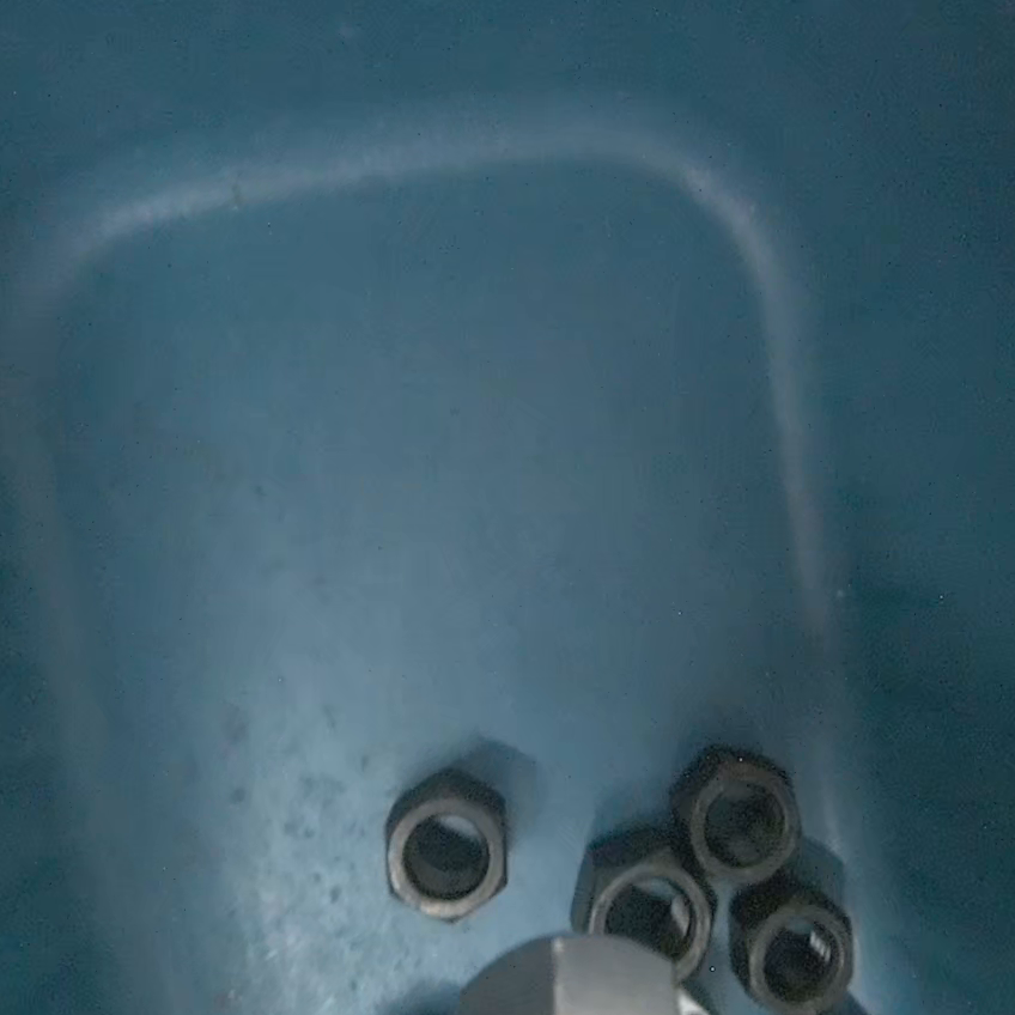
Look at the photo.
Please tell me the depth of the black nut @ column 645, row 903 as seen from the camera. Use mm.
around 151 millimeters
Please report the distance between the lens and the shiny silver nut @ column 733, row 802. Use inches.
around 6 inches
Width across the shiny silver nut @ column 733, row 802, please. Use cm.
around 2 centimeters
